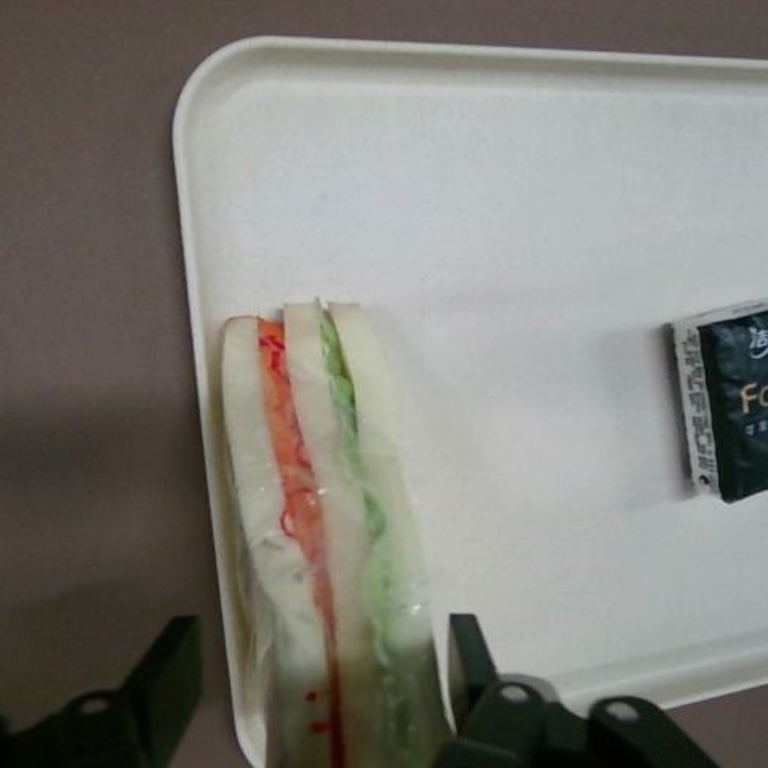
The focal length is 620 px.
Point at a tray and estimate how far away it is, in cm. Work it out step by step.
Pixel: (533, 191)
Endpoints: (544, 52), (544, 677)
Apparent span = 677 - 52 = 625 px
Physical span ≈ 25.0 cm
Depth = focal length · physical span / apparent span = 620 · 25.0 / 625 = 24.8 cm
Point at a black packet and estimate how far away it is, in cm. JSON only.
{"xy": [757, 397], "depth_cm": 24.5}
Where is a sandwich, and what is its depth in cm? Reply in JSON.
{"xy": [320, 543], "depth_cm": 14.5}
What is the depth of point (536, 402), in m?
0.249
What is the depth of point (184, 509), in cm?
22.0
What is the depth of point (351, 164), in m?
0.223
